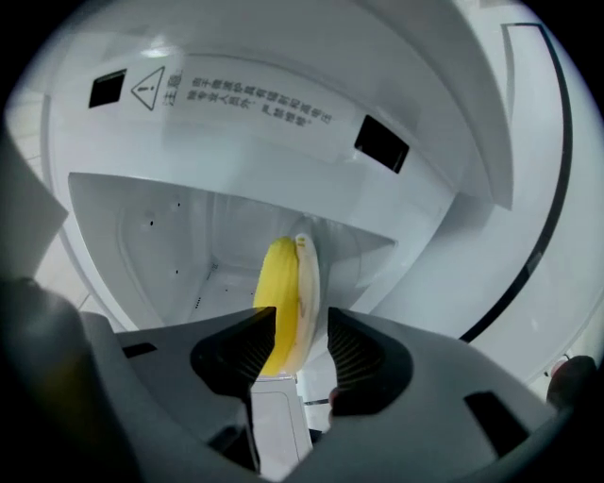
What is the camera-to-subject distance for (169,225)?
18.9 cm

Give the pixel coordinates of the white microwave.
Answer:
(171, 237)

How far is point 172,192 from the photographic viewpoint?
0.177 m

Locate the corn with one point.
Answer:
(284,303)
